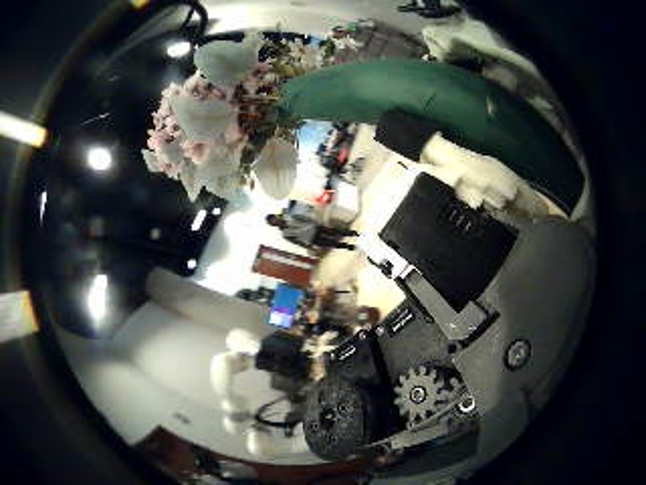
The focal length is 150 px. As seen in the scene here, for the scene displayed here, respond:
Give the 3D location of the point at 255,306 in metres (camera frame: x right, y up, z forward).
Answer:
(-1.055, -1.119, 2.303)

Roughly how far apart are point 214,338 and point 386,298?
2.461 m

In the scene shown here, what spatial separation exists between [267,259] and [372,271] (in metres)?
3.817

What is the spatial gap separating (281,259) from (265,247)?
0.591 m

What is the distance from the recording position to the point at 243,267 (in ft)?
12.271

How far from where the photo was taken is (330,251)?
3.883m

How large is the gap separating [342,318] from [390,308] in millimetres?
245

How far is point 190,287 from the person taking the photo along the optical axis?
1904mm

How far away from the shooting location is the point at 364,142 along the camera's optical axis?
12.583 ft

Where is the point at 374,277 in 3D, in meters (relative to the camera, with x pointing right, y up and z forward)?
(0.335, -0.232, 0.867)

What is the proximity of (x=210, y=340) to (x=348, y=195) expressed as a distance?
140.28 inches

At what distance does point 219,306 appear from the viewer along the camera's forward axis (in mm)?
1989

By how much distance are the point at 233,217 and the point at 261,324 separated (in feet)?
11.120

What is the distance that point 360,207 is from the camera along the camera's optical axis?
3046 millimetres

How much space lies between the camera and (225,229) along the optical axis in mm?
4005

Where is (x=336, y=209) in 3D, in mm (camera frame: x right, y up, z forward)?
(341, 583, 2920)

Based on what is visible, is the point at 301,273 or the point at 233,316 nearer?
the point at 233,316

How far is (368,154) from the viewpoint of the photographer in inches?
130.56

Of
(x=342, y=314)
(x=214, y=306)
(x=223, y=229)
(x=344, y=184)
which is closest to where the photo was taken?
(x=342, y=314)

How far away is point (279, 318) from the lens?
2.040 meters

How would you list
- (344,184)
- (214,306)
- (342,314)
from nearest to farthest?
(342,314)
(214,306)
(344,184)
